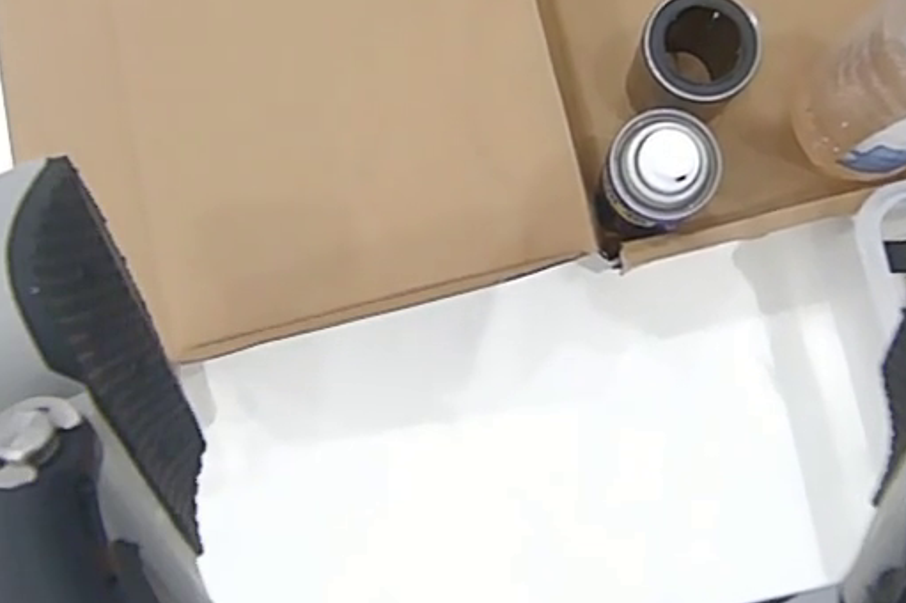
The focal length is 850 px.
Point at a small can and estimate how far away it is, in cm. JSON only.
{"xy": [665, 165], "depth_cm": 32.5}
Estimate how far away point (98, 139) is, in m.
0.411
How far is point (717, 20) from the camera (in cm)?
37.0
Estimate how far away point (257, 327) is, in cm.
38.0
